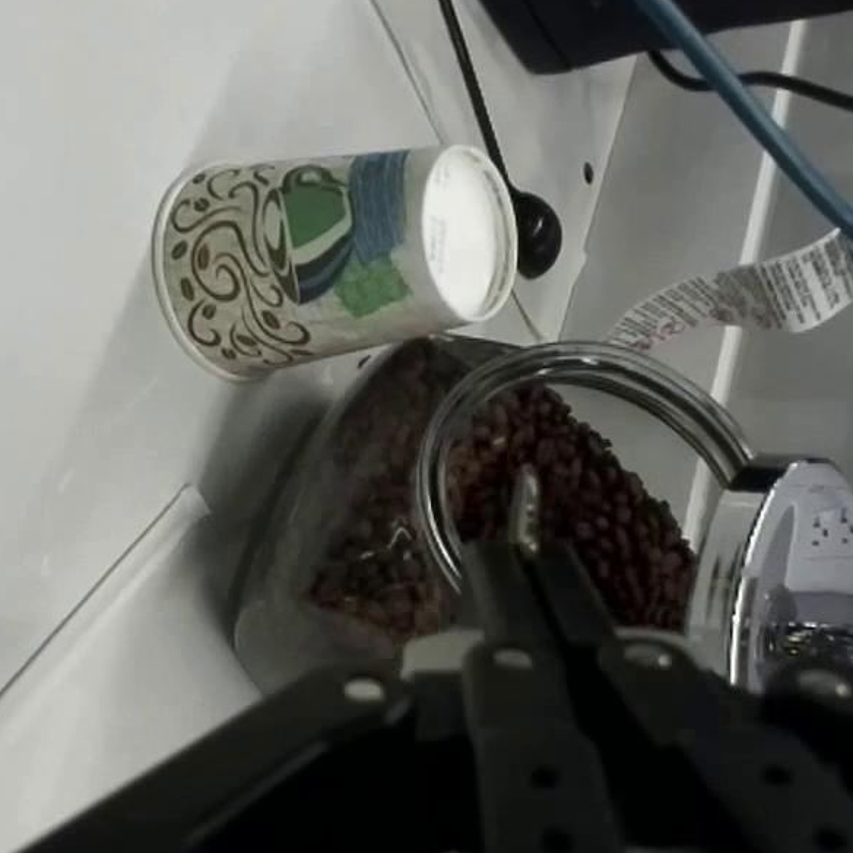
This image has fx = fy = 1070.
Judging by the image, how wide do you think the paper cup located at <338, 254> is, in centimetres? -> 7
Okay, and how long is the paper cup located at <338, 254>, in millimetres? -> 136
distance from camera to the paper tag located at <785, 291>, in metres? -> 0.46
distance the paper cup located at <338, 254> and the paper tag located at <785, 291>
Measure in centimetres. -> 21
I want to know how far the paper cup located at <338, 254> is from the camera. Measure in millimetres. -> 366
